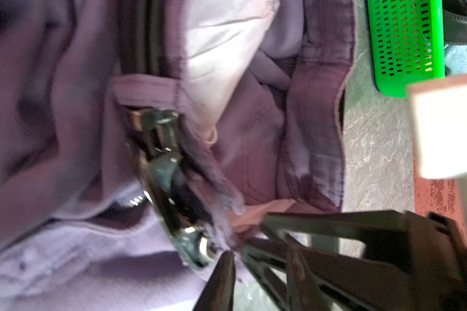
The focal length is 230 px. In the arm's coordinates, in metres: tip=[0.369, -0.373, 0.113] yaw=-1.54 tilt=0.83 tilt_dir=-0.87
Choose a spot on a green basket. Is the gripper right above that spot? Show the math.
Green basket: at (403, 0)
Going straight down, the gripper lands at: (219, 233)
Error right in the picture ~ 0.270 m
Error up in the picture ~ 0.210 m
Picture right, in the arm's axes = (cos(yaw), sin(yaw)) = (cos(-1.54), sin(-1.54)) = (0.031, -1.000)
Picture up, in the arm's axes = (-sin(yaw), cos(yaw)) = (1.000, 0.031)
Move = error right * picture right + error up * picture up = 0.270 * (0.031, -1.000) + 0.210 * (1.000, 0.031) = (0.218, -0.263) m
Goal = tip + move = (0.369, -0.373) + (0.218, -0.263) = (0.587, -0.636) m
Length of the move = sqrt(0.218**2 + (-0.263)**2) = 0.342 m
Lined up (within 0.02 m)? 0.342 >= 0.02, so no
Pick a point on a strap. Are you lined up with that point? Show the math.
Strap: at (142, 18)
Going straight down, the gripper lands at: (219, 233)
Error right in the picture ~ -0.038 m
Error up in the picture ~ 0.094 m
Picture right, in the arm's axes = (cos(yaw), sin(yaw)) = (cos(-1.54), sin(-1.54)) = (0.031, -1.000)
Picture up, in the arm's axes = (-sin(yaw), cos(yaw)) = (1.000, 0.031)
Move = error right * picture right + error up * picture up = -0.038 * (0.031, -1.000) + 0.094 * (1.000, 0.031) = (0.093, 0.041) m
Goal = tip + move = (0.369, -0.373) + (0.093, 0.041) = (0.462, -0.332) m
Length of the move = sqrt(0.093**2 + 0.041**2) = 0.102 m
Lined up (within 0.02 m)? 0.102 >= 0.02, so no
